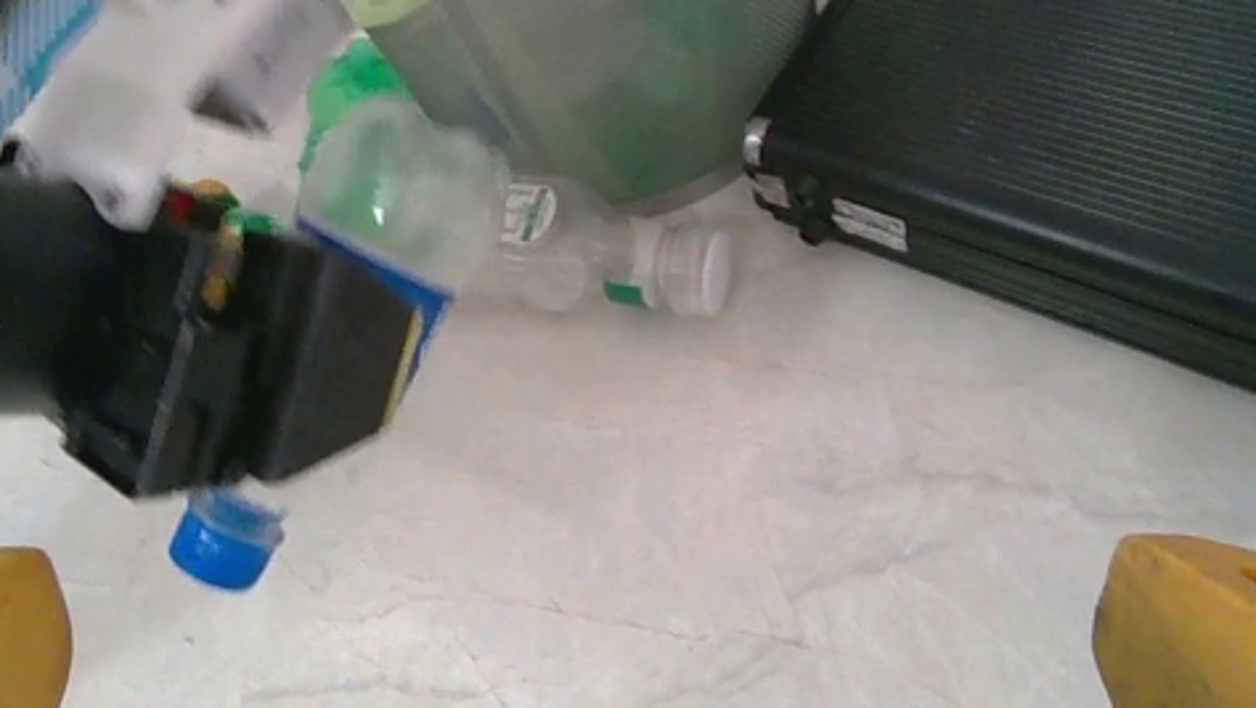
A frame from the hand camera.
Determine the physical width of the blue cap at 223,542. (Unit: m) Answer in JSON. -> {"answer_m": 0.029}
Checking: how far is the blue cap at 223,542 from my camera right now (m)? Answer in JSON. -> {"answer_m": 0.313}
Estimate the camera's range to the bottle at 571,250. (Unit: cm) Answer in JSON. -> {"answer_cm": 46.3}
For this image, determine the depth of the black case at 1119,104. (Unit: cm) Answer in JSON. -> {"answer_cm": 40.7}
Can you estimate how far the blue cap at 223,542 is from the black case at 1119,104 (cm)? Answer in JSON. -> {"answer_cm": 36.3}
